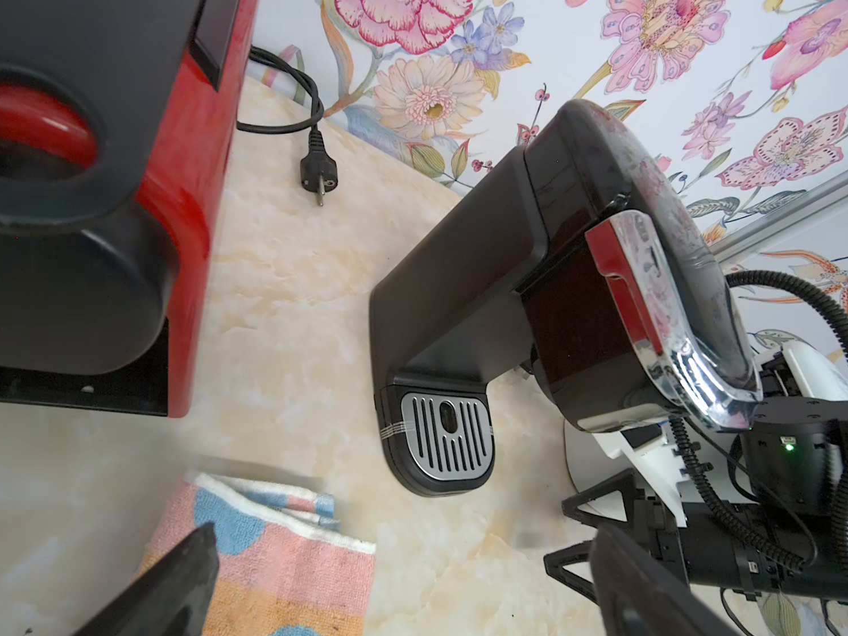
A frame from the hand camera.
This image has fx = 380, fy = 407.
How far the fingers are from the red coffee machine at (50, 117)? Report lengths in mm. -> 123
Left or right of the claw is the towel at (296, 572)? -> left
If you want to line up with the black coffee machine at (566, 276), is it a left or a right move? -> right
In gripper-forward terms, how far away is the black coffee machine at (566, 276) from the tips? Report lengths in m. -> 0.14
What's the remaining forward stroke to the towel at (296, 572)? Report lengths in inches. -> 3
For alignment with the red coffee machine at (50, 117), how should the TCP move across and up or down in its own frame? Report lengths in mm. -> left 78 and up 90
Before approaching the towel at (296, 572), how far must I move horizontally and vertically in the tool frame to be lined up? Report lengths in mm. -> left 62 and down 122
